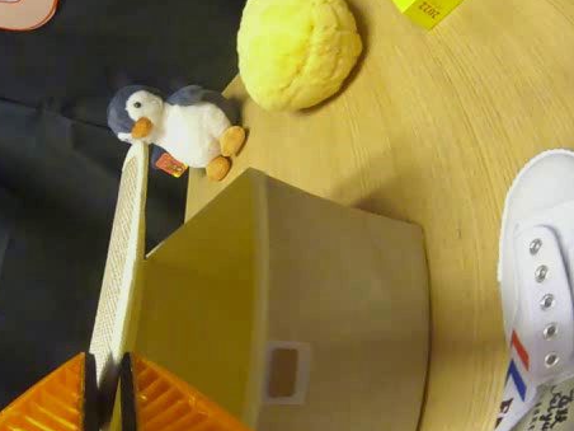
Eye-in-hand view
Say the depth of the yellow plush ball at column 299, row 42. Tell me briefly.
Depth: 40 cm.
What's the depth to the beige storage box at column 316, row 308? Tell me briefly.
About 23 cm from the camera.
Work out how far pixel column 260, row 1 is from the camera's viewpoint. Answer in a sentence.
It's about 42 cm away.
If I'm looking through this camera, how far away is pixel column 48, row 229? Tell me briefly.
Looks like 86 cm.
How much distance separates the camera from the small penguin toy at column 183, row 123? Tell me briefly.
Roughly 60 cm from the viewpoint.
Let me know the depth of pixel column 95, row 196. Tell me briefly.
Roughly 96 cm.
From this vantage point, how far off is pixel column 447, row 65? Answer in a sentence.
It's 34 cm away.
